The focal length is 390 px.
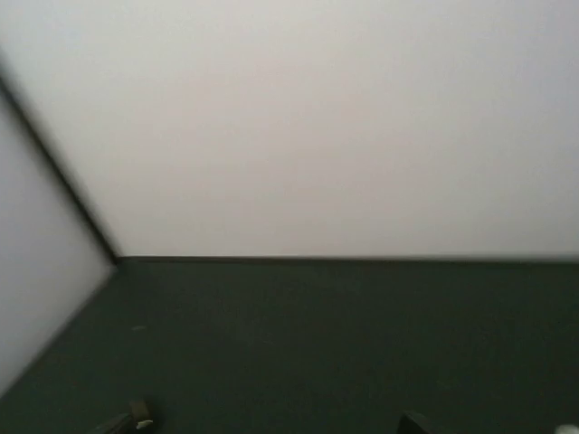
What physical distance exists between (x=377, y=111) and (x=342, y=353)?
34.0 centimetres

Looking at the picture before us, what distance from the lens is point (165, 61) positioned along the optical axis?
0.591 m

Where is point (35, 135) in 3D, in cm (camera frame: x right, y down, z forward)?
(-53.0, -17.2, 77.3)

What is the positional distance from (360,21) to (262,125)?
0.667ft

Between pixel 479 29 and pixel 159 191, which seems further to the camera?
pixel 159 191

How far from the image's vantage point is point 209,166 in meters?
0.692

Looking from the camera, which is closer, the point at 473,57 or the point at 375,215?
the point at 473,57

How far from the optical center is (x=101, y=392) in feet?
1.974

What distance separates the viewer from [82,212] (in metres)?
0.872

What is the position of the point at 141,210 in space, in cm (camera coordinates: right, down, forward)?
(-32.0, -1.5, 82.1)

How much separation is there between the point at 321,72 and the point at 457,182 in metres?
0.248

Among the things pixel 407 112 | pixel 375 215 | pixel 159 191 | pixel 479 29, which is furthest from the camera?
pixel 159 191

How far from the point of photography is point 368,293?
2.103 ft

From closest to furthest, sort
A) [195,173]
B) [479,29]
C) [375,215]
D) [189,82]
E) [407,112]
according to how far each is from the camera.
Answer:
1. [479,29]
2. [407,112]
3. [189,82]
4. [375,215]
5. [195,173]

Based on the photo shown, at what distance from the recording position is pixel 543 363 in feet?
1.577

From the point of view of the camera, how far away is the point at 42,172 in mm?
794

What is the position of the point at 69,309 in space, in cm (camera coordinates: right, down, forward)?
(-48.9, 20.6, 82.7)

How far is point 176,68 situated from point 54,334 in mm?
609

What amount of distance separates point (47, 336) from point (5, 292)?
5.17 inches

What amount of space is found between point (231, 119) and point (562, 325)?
0.533 meters

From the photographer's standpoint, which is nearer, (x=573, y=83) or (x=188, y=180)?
(x=573, y=83)

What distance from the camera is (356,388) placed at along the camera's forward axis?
1.668 ft

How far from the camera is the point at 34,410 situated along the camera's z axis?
1.984 ft
